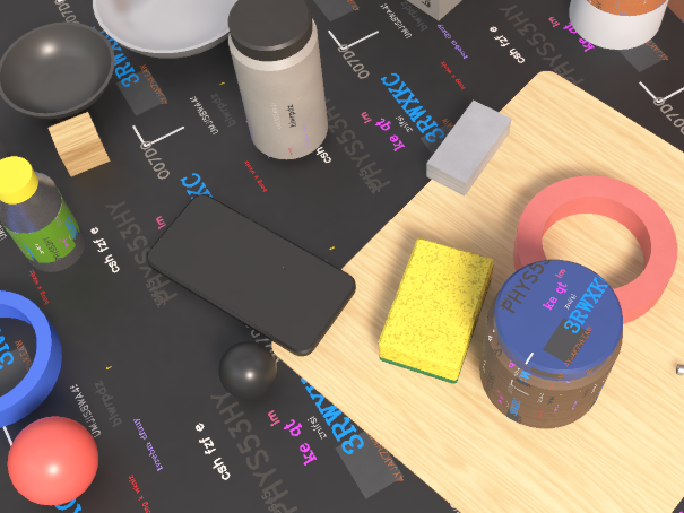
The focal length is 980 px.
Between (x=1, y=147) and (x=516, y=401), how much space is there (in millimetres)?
451

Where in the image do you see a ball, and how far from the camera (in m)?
[52,460], 0.613 m

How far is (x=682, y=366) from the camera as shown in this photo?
66.5cm

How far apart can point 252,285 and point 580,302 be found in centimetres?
24.0

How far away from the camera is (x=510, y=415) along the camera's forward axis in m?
0.65

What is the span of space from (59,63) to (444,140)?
33.6cm

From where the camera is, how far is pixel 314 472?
655mm

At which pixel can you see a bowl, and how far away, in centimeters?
(55,70), 82.8 centimeters

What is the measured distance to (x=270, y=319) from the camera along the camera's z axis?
0.70 meters

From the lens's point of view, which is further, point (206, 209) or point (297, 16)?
point (206, 209)

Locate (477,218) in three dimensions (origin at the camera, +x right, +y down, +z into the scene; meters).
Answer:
(0.102, -0.028, 0.738)

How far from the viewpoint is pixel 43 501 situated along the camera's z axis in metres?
0.62

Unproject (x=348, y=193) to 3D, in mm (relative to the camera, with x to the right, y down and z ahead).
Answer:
(5, -48, 757)

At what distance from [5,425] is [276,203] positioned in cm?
25.3

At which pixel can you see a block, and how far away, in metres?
(78, 144), 0.755 metres

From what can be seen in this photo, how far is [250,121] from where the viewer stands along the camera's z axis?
2.449ft

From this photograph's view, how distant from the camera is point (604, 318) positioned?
588 millimetres

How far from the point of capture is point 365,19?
840 mm

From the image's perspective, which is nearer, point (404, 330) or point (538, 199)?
point (404, 330)

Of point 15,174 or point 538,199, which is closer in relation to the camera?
point 15,174
